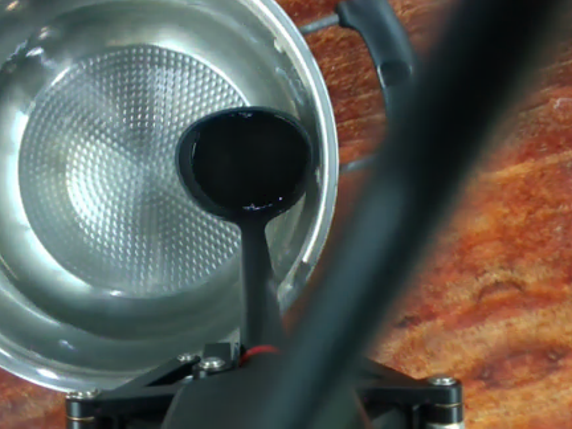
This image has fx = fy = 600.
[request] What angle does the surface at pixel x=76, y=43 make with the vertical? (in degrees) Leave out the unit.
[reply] 62
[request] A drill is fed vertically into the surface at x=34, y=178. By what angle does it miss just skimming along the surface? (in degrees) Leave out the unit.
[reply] 87
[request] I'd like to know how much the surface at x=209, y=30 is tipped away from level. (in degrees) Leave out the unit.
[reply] 60
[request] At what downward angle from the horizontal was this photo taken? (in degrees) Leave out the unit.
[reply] 88
